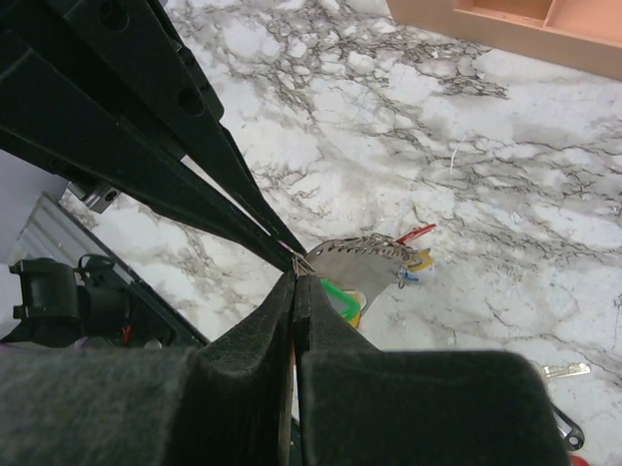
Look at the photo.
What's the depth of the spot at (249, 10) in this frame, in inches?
I'd estimate 21.3 in.
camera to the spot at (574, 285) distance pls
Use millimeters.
314 mm.
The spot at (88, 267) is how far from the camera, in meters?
0.541 m.
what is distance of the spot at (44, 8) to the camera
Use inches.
That's 4.0 in.
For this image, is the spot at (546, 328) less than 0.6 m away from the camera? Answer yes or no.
Yes.
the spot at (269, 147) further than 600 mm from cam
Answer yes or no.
No.
